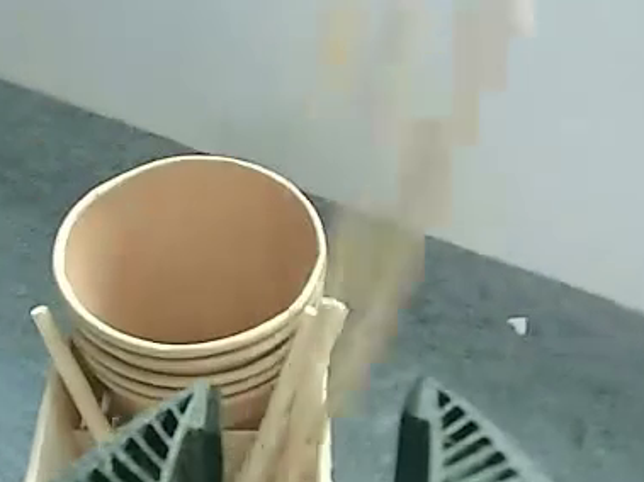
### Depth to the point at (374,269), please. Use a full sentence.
The point at (374,269) has a depth from the camera of 46.1 cm.

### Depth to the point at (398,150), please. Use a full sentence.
The point at (398,150) has a depth from the camera of 45.6 cm.

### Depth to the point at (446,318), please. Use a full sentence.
The point at (446,318) has a depth from the camera of 43.4 cm.

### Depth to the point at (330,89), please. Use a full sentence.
The point at (330,89) has a depth from the camera of 45.3 cm.

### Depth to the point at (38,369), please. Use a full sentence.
The point at (38,369) has a depth from the camera of 39.7 cm.

